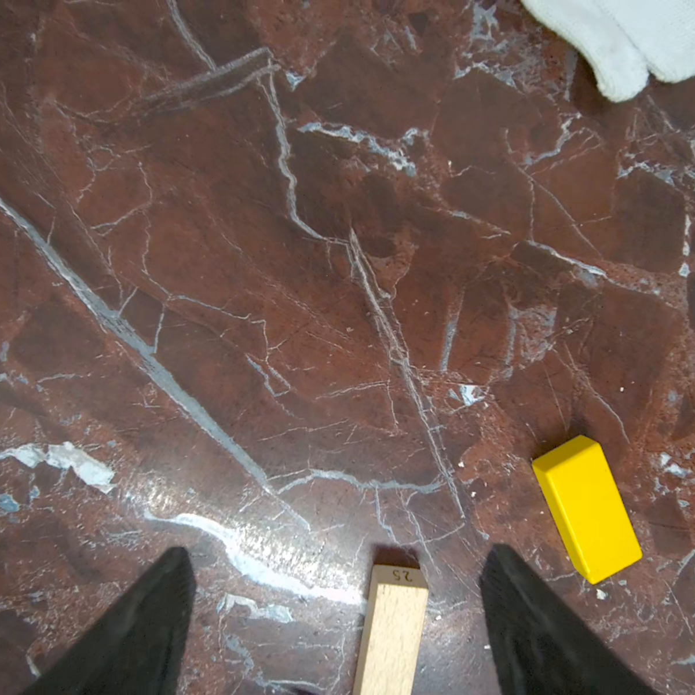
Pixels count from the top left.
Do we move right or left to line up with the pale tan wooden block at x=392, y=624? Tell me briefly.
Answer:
Right!
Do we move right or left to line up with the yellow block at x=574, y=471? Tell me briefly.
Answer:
Right!
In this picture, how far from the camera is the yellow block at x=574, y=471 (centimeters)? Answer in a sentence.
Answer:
The camera is 18.1 cm from the yellow block at x=574, y=471.
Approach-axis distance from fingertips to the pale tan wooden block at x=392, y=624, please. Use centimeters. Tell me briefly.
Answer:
About 4.4 cm, forward only.
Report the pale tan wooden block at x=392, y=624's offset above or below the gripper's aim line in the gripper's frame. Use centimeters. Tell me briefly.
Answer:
10.1 cm down in the wrist view.
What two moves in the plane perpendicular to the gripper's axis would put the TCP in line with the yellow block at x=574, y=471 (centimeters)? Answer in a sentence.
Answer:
Aligning the claw with the yellow block at x=574, y=471 in the tool frame takes 11.0 cm right and 4.3 cm down.
